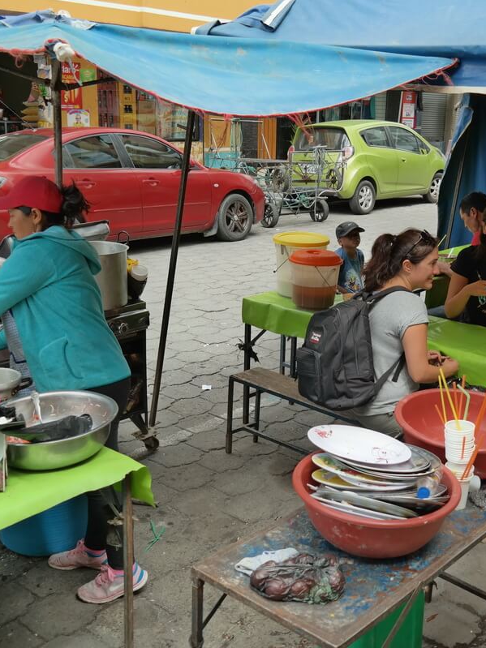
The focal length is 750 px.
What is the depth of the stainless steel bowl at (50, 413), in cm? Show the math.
Edge pixels: (5, 434), (109, 434)
Real size ≈ 35.3 cm
Size in pixels = 109 - 5 = 104 px
Distance from the camera = focal length × real size / size in pixels = 750 × 35.3 / 104 = 254.6 cm
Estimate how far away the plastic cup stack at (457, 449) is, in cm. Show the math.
Edge pixels: (459, 419), (460, 480)
Real size ≈ 20.9 cm
Size in pixels = √((460 - 459)² + (480 - 419)²) = 61 px
Distance from the camera = focal length × real size / size in pixels = 750 × 20.9 / 61 = 257.0 cm
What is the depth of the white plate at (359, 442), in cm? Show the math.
Edge pixels: (307, 433), (411, 456)
Real size ≈ 35.0 cm
Size in pixels = √((411 - 307)² + (456 - 433)²) = 107 px
Distance from the camera = focal length × real size / size in pixels = 750 × 35.0 / 107 = 245.3 cm
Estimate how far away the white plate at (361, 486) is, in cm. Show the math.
Edge pixels: (311, 475), (406, 489)
Real size ≈ 29.1 cm
Size in pixels = √((406 - 311)² + (489 - 475)²) = 96 px
Distance from the camera = focal length × real size / size in pixels = 750 × 29.1 / 96 = 227.3 cm
